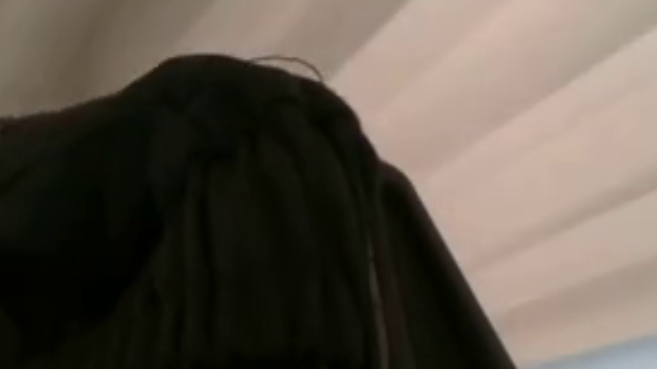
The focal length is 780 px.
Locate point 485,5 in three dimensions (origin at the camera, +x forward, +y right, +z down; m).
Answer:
(0.785, 0.153, -0.174)

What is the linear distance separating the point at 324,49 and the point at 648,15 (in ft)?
1.111

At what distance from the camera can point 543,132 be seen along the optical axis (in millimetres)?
911

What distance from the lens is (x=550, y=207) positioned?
1027 millimetres

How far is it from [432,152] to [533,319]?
42.1 cm

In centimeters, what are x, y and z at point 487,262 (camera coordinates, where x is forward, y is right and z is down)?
(117.8, 23.5, 11.6)

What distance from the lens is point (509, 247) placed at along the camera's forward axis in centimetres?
113.1

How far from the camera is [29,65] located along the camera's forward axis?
1.152 meters

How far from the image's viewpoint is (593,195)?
0.982 m

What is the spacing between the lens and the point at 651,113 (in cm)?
84.4

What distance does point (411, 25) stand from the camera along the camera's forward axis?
2.717 feet

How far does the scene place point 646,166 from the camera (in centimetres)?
91.1

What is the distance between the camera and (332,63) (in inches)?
35.73

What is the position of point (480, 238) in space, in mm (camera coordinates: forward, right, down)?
(1133, 215, 78)
